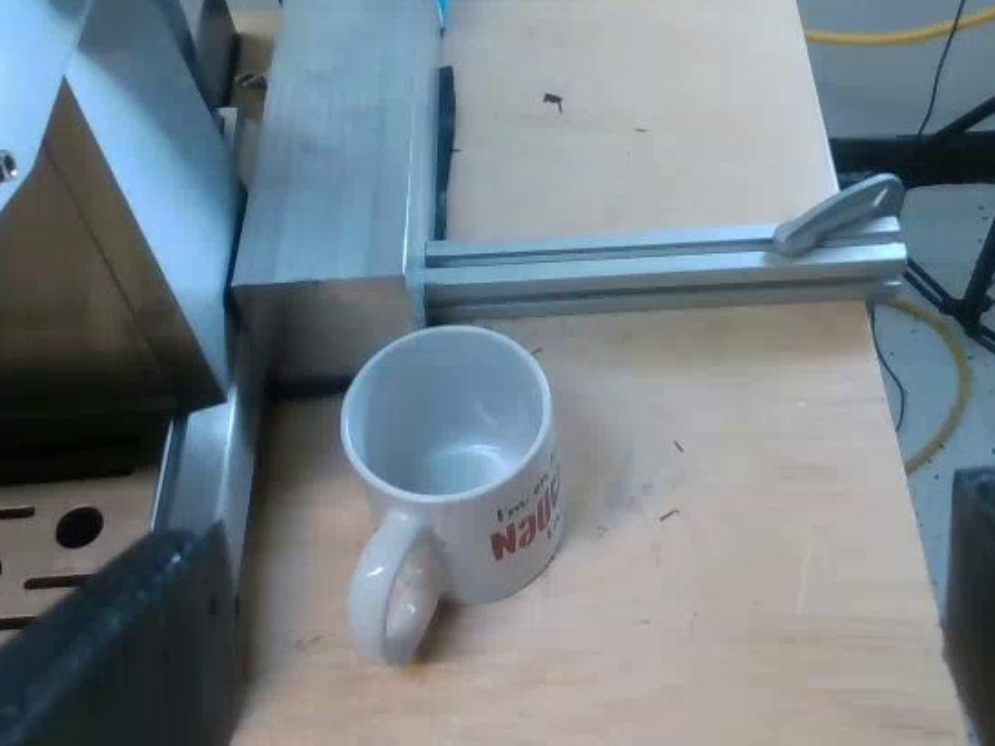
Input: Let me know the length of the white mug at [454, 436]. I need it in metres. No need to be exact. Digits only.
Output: 0.12
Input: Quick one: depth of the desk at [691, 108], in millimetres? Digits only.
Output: 660
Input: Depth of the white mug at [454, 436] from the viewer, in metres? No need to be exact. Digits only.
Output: 0.49
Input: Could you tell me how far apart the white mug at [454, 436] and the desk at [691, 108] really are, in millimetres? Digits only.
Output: 278
